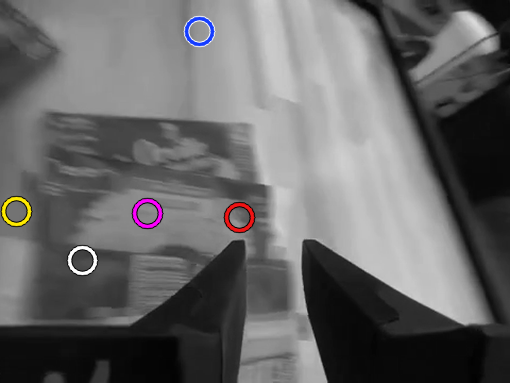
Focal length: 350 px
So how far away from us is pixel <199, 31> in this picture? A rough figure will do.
The camera depth at pixel <199, 31> is 35 cm.
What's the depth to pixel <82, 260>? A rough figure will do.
From where the picture was taken, pixel <82, 260> is about 18 cm away.
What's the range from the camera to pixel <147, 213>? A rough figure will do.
Along the camera's viewing axis, pixel <147, 213> is 21 cm out.
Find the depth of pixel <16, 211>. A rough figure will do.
Pixel <16, 211> sits 19 cm from the camera.
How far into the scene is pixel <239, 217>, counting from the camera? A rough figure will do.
Pixel <239, 217> lies at roughly 25 cm from the camera.
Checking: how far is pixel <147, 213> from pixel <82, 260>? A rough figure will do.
A string stretched from pixel <147, 213> to pixel <82, 260> would measure 5 cm.
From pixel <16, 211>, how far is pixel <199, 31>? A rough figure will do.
The estimated distance from pixel <199, 31> to pixel <16, 211> is 25 cm.
